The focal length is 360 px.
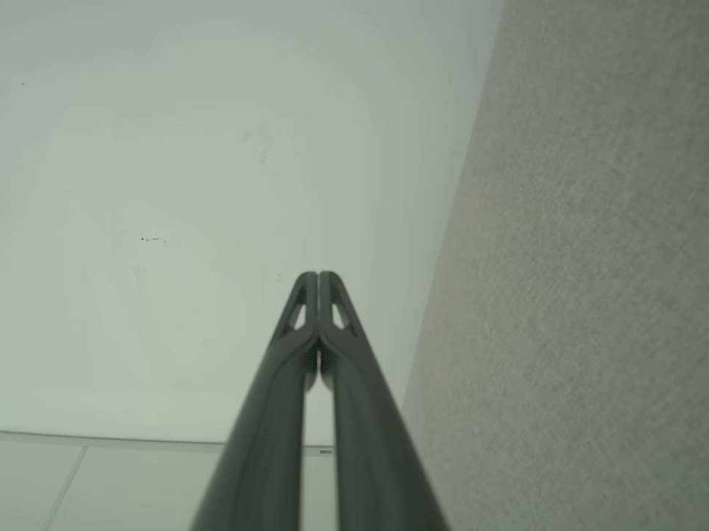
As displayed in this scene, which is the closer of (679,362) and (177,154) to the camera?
(679,362)

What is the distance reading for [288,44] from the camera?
493 mm

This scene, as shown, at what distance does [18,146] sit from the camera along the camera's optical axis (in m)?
0.547

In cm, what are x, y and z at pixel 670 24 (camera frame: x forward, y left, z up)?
(15.1, -13.1, 9.9)

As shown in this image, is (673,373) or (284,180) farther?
(284,180)

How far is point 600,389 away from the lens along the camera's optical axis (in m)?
0.189

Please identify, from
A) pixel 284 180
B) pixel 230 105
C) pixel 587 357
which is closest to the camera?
pixel 587 357

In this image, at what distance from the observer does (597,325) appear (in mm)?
192

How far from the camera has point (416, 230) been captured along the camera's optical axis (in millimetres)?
689

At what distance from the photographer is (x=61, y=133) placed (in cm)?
54.1

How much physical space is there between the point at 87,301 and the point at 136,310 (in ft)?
0.368

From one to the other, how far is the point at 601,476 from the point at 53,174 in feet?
2.679

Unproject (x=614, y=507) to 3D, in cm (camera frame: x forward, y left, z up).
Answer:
(17.9, -12.5, -11.7)

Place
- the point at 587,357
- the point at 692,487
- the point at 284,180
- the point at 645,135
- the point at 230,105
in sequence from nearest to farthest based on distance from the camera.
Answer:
the point at 692,487
the point at 645,135
the point at 587,357
the point at 230,105
the point at 284,180

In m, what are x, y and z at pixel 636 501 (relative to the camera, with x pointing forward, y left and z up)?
(0.168, -0.127, -0.107)

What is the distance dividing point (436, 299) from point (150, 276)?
596 millimetres

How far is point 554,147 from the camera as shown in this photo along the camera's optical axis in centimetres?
22.6

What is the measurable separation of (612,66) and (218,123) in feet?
1.701

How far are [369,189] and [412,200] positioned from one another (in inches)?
3.18

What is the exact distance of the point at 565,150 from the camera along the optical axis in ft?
0.708

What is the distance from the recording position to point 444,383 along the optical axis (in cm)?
40.6

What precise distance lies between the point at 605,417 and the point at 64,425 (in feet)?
4.111

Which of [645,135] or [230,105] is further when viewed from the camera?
[230,105]
